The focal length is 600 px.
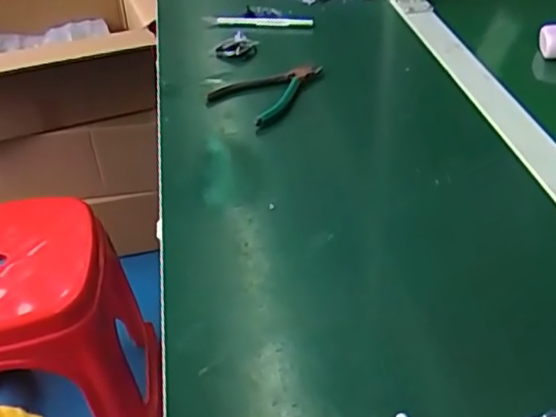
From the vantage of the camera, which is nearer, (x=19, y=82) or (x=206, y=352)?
(x=206, y=352)

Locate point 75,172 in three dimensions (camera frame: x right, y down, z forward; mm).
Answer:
(-463, -82, 1382)

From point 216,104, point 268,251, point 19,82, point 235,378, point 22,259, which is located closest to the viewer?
point 235,378

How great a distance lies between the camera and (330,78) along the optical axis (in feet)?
2.09

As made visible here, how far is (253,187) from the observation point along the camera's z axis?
486mm

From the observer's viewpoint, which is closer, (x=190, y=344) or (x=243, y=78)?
(x=190, y=344)

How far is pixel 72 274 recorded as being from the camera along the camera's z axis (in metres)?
0.84

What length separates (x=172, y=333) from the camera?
1.260ft

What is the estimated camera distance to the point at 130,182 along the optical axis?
1.40m

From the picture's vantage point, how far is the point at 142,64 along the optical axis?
3.499 ft

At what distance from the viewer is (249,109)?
0.58 meters

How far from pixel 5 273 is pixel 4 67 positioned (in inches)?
14.39

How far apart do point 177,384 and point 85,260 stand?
0.54 m

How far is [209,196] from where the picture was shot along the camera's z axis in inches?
19.08

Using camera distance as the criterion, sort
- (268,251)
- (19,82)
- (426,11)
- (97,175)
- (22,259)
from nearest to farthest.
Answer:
(268,251)
(426,11)
(22,259)
(19,82)
(97,175)

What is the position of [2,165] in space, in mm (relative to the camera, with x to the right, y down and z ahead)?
(-621, -98, 1363)

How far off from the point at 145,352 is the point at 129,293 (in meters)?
0.14

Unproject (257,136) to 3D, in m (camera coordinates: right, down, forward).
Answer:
(-0.019, -0.067, 0.554)

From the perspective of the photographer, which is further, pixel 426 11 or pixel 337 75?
pixel 426 11

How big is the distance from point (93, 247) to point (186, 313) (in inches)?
20.48

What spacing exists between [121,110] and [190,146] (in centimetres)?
74.4

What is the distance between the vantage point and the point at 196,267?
422 millimetres

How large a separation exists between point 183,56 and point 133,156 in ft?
2.39
